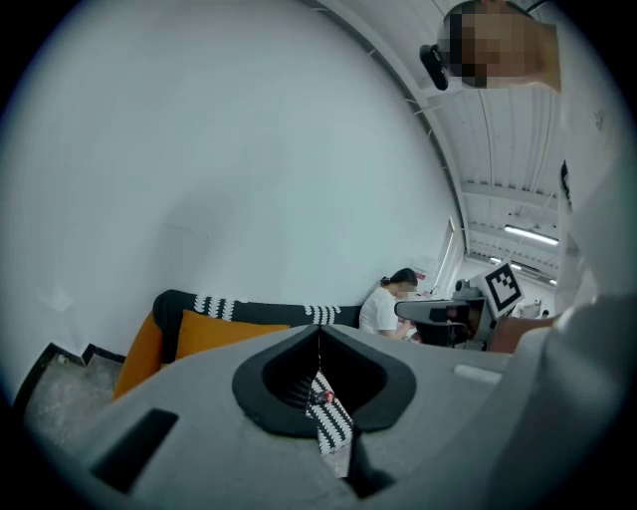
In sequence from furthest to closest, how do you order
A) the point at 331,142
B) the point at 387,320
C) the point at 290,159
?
the point at 387,320 → the point at 331,142 → the point at 290,159

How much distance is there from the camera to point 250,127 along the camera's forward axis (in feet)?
1.744

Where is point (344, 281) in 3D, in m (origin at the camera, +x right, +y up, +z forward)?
(0.188, -0.211, 1.103)

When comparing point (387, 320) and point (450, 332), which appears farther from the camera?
point (387, 320)

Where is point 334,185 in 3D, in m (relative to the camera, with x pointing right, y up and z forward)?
(0.092, 0.407, 0.858)

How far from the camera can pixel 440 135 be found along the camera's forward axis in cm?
121.1

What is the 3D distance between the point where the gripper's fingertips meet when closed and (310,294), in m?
0.868

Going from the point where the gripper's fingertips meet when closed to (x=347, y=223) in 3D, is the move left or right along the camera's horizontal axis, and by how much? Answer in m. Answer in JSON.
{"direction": "right", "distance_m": 0.180}

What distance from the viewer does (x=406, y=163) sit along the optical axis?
1.210 m

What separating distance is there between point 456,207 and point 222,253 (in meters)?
4.142

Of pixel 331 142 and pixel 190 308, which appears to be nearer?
pixel 190 308

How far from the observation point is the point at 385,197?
1.141 m

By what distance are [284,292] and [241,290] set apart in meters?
0.240

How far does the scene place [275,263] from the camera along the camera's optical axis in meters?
0.773

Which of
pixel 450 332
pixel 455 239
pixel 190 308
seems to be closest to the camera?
pixel 450 332

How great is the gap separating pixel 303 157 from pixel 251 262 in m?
0.602

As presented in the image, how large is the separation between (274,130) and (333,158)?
14.70 inches

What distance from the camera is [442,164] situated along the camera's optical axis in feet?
5.637

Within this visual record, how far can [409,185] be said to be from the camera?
1.314m

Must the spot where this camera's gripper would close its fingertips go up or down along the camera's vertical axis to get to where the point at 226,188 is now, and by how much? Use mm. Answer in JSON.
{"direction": "up", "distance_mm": 333}

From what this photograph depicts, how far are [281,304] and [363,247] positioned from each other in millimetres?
721

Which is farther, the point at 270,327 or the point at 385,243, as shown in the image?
the point at 385,243

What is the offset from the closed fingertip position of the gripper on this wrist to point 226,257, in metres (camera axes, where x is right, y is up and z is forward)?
(-0.441, 0.034, 0.523)

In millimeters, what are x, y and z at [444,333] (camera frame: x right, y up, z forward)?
(200, -128, 183)

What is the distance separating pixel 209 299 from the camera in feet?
1.967

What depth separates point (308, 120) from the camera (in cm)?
66.0

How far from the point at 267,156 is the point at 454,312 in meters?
0.826
